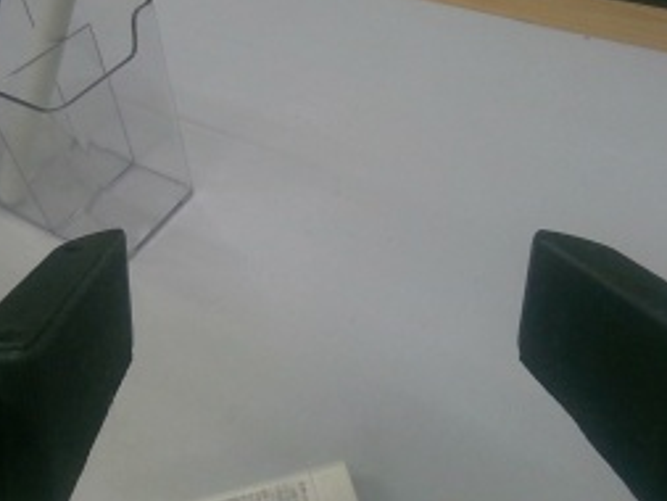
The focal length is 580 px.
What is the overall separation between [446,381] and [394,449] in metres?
0.034

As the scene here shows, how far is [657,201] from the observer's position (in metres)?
0.286

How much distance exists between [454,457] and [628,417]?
132 mm

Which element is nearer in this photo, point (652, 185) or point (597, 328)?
point (597, 328)

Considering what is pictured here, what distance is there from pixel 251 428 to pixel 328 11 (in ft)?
1.004

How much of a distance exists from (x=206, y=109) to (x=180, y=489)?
21.4 cm

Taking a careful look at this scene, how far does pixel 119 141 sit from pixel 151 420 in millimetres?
108

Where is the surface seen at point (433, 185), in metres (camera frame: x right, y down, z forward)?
(0.048, -0.032, 0.290)

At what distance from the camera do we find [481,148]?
0.308 metres

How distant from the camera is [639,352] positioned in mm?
77

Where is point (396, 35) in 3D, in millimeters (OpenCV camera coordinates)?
(41, -142, 381)

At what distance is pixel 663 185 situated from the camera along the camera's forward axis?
293 mm

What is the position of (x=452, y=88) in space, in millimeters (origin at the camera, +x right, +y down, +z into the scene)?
(68, -96, 344)

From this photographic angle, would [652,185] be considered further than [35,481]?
Yes

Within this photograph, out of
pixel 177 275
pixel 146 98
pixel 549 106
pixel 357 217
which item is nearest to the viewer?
pixel 146 98

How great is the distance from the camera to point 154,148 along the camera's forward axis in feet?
0.782

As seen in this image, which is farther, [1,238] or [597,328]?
[1,238]

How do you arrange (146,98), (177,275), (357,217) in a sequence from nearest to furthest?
(146,98) → (177,275) → (357,217)

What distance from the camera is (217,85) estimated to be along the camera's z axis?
0.343 meters

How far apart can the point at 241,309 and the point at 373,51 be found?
0.692 ft

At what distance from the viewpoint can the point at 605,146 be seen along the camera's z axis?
1.022 ft

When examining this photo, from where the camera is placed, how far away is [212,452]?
0.199 meters

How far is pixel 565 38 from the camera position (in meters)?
0.379
